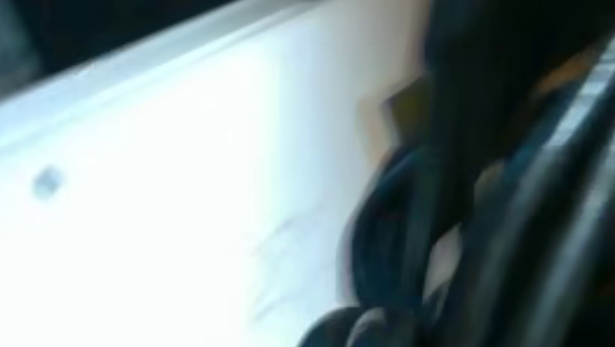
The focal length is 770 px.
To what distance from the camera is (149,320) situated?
0.642 meters

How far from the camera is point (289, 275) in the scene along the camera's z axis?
75.1cm

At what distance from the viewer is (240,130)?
0.718m

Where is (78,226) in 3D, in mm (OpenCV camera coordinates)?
(-168, 40, 606)

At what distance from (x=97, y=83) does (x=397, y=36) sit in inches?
14.71

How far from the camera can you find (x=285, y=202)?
2.461ft

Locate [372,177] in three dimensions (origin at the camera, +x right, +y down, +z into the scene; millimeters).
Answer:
(74, 4, 841)

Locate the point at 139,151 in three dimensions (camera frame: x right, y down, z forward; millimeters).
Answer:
(-131, -17, 644)

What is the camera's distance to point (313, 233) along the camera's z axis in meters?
0.773

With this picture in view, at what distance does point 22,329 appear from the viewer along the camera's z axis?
1.873 feet

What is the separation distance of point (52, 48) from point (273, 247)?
0.839 feet

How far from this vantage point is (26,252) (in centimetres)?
57.7

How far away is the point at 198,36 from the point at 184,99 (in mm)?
71

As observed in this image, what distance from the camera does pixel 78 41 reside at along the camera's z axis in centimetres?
67.7

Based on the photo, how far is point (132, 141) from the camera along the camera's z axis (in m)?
0.641
